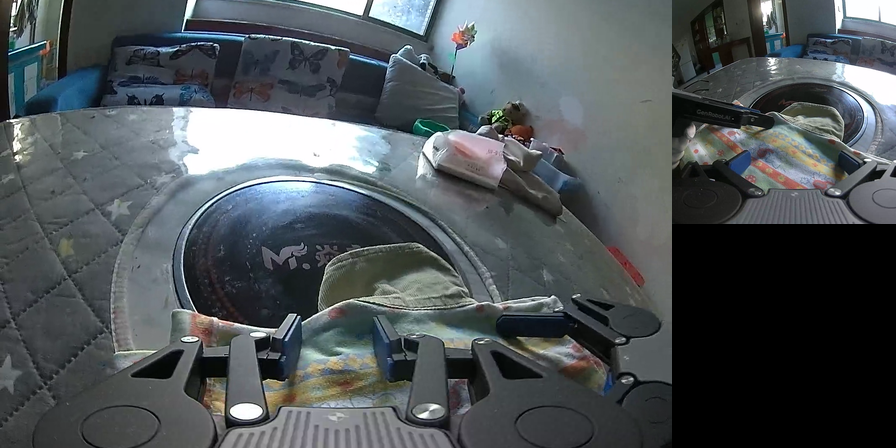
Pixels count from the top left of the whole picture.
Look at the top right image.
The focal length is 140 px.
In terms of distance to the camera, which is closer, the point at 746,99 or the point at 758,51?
the point at 746,99

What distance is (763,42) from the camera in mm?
2580

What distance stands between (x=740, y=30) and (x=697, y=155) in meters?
3.034

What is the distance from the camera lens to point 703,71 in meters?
3.980

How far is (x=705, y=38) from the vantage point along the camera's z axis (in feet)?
11.378

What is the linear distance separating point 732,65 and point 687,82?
4.089m

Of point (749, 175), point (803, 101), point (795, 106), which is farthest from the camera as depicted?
point (803, 101)

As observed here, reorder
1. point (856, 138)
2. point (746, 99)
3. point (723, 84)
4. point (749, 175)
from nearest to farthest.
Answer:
1. point (749, 175)
2. point (856, 138)
3. point (746, 99)
4. point (723, 84)

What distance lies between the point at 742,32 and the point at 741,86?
271.8 cm

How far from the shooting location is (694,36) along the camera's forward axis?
11.210 ft

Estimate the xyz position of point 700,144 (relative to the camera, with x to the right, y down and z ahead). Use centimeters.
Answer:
(-13.1, 4.7, 17.6)

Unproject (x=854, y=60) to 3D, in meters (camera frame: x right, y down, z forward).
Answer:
(0.887, -0.680, 1.472)

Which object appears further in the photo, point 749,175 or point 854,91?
point 854,91

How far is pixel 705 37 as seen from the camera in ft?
11.330

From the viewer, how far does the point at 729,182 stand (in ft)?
0.208

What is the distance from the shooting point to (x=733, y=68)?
2.036 ft

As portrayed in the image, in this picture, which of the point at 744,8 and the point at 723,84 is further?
the point at 744,8

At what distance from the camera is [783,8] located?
174.4cm

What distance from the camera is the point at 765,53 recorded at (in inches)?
106.64

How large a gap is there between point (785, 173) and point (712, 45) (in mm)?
5040

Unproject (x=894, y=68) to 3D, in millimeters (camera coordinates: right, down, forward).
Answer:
(1287, -550, 1145)

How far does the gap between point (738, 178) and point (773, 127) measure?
0.414 feet

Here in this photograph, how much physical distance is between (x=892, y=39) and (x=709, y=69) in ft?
15.993
